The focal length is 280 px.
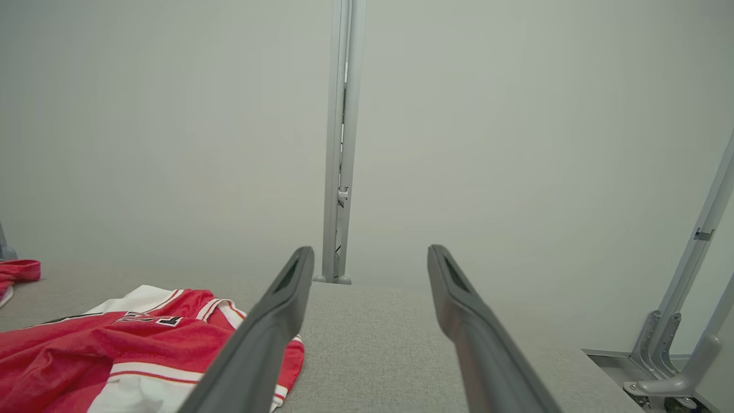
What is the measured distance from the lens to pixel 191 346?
27.7 centimetres

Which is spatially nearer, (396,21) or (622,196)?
(396,21)

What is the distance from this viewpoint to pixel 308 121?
2.362 ft

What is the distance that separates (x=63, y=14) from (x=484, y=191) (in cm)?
117.3

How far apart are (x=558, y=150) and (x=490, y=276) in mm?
382

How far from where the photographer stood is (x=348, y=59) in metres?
0.684

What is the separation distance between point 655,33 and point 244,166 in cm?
107.3

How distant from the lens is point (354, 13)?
25.83 inches

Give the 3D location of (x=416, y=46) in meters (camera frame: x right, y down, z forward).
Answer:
(0.121, -0.440, 0.672)

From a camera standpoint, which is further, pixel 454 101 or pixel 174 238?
pixel 174 238

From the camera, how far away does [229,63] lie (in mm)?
685

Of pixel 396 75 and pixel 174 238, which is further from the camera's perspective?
pixel 174 238

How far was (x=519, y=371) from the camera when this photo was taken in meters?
0.060

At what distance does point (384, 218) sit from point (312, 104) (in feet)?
1.142

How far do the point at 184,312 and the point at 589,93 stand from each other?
96.1cm

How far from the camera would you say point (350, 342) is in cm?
36.3

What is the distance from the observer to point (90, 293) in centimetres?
41.3

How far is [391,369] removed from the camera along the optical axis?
324 millimetres

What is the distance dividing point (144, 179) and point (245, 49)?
0.443 metres

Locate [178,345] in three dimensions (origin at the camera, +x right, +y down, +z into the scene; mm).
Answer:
(-185, 114, 274)

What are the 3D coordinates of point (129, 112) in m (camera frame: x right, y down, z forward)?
(-0.617, -0.305, 0.717)
